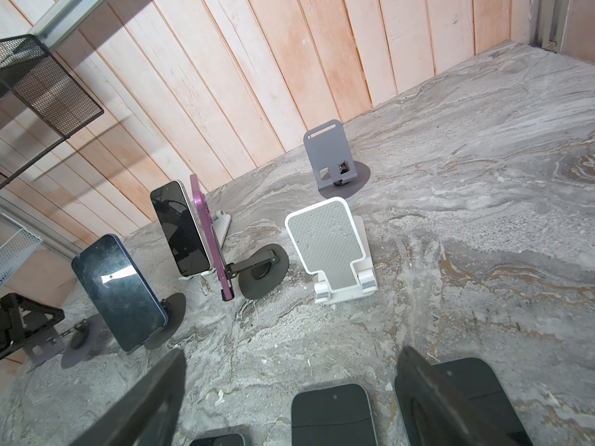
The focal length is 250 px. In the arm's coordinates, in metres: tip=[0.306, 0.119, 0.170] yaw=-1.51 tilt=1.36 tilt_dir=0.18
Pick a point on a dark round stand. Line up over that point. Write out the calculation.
Dark round stand: at (260, 276)
Spot straight below the gripper: (392, 440)
Error right in the picture: about -0.127 m
Error up in the picture: about 0.180 m
Picture right, in the arm's axes = (cos(yaw), sin(yaw)) = (cos(-1.51), sin(-1.51)) = (0.061, -0.998)
Picture up, in the arm's axes = (-sin(yaw), cos(yaw)) = (0.998, 0.061)
Move = error right * picture right + error up * picture up = -0.127 * (0.061, -0.998) + 0.180 * (0.998, 0.061) = (0.172, 0.138) m
Goal = tip + move = (0.306, 0.119) + (0.172, 0.138) = (0.478, 0.257) m
Length of the move = sqrt(0.172^2 + 0.138^2) = 0.221 m
Lined up already (within 0.02 m)? 0.221 >= 0.02, so no
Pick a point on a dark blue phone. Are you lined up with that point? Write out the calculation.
Dark blue phone: at (116, 289)
Spot straight below the gripper: (392, 440)
Error right in the picture: about -0.302 m
Error up in the picture: about 0.165 m
Picture right, in the arm's axes = (cos(yaw), sin(yaw)) = (cos(-1.51), sin(-1.51)) = (0.061, -0.998)
Picture up, in the arm's axes = (-sin(yaw), cos(yaw)) = (0.998, 0.061)
Move = error right * picture right + error up * picture up = -0.302 * (0.061, -0.998) + 0.165 * (0.998, 0.061) = (0.146, 0.311) m
Goal = tip + move = (0.306, 0.119) + (0.146, 0.311) = (0.452, 0.430) m
Length of the move = sqrt(0.146^2 + 0.311^2) = 0.344 m
Lined up (within 0.02 m)? 0.344 >= 0.02, so no
